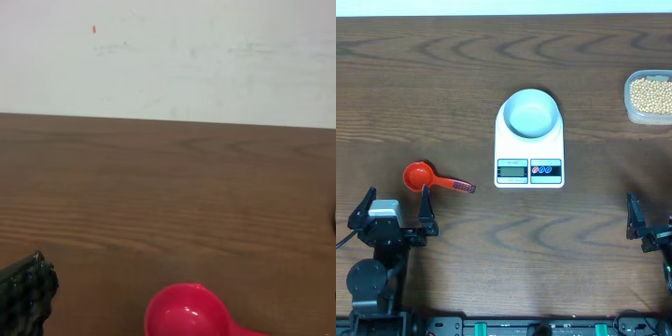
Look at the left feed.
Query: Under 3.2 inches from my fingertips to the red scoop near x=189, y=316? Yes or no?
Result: No.
